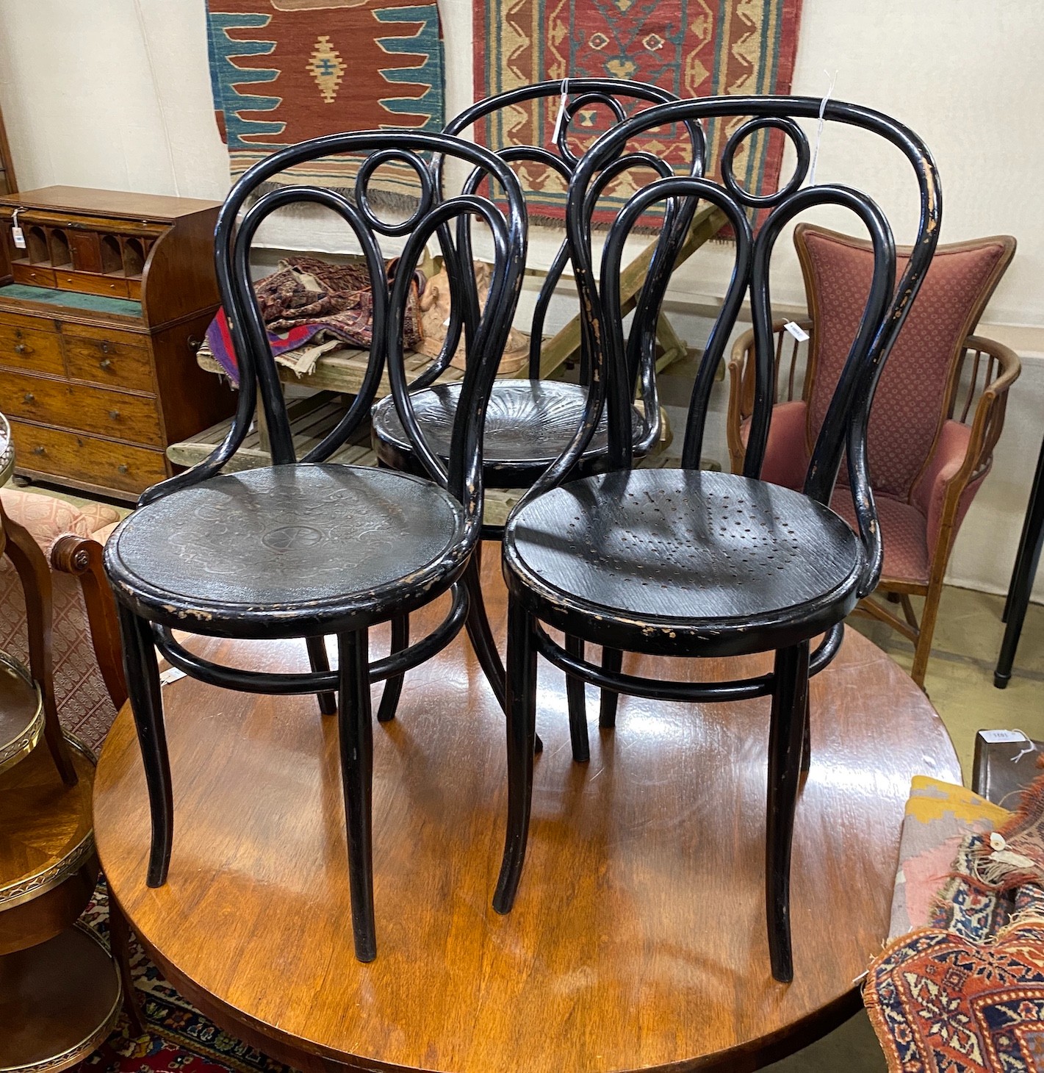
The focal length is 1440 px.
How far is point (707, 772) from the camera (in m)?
1.624
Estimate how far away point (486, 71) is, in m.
2.622
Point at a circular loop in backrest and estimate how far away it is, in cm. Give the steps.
Location: (747, 133)
Edge pixels: (738, 200), (793, 120)
Apparent size = sqrt((793 - 738)**2 + (200 - 120)**2) = 97 px
True size ~ 10.6 cm
Distance = focal length * true size / apparent size = 1440 * 10.6 / 97 = 157.4 cm
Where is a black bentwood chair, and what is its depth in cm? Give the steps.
Location: (713, 522)
Edge pixels: (507, 908), (790, 103)
Apparent size = sqrt((790 - 507)**2 + (908 - 103)**2) = 853 px
True size ~ 84.1 cm
Distance = focal length * true size / apparent size = 1440 * 84.1 / 853 = 142.0 cm
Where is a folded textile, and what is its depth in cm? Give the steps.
Location: (314, 312)
Edge pixels: (206, 331), (419, 293)
Apparent size = sqrt((419 - 206)**2 + (331 - 293)**2) = 216 px
True size ~ 40.1 cm
Distance = focal length * true size / apparent size = 1440 * 40.1 / 216 = 267.3 cm
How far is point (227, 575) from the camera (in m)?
1.351
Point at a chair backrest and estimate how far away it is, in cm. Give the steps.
Location: (754, 281)
Edge pixels: (729, 97), (862, 586)
Apparent size = sqrt((862 - 729)**2 + (586 - 97)**2) = 507 px
True size ~ 53.2 cm
Distance = focal length * true size / apparent size = 1440 * 53.2 / 507 = 151.1 cm
